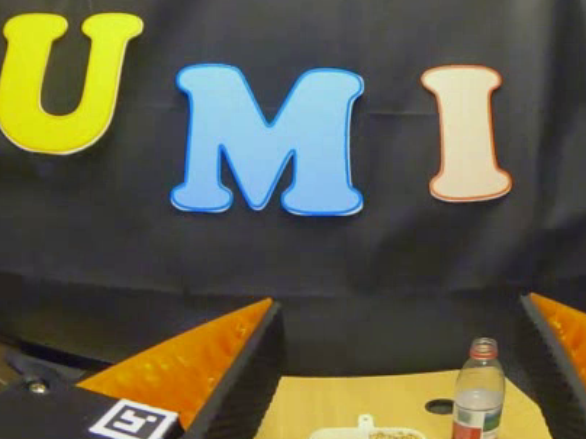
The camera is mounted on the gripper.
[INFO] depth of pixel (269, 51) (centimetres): 79.3
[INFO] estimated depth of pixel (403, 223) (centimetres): 80.9
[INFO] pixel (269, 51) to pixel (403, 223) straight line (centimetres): 42.7
